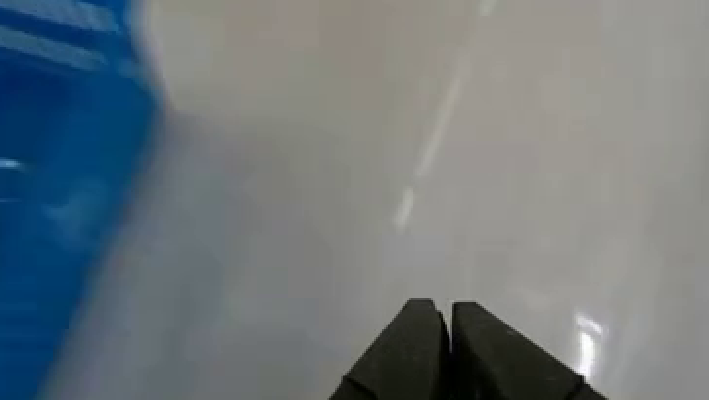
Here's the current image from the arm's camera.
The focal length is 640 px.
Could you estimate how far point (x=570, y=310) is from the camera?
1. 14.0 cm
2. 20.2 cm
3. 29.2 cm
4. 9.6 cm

2

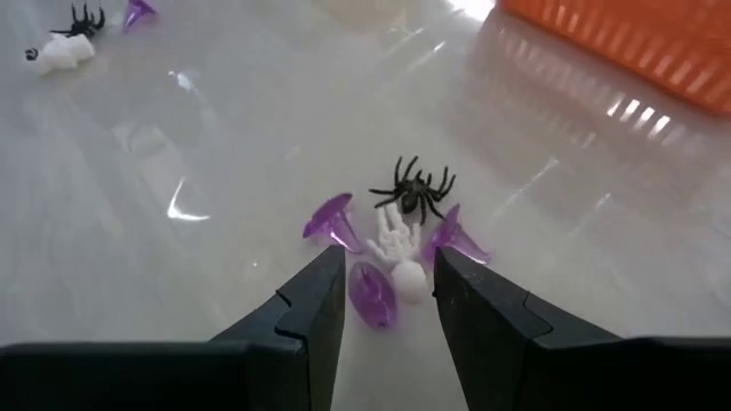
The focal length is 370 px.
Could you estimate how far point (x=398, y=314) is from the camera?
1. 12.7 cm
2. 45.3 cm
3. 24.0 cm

1

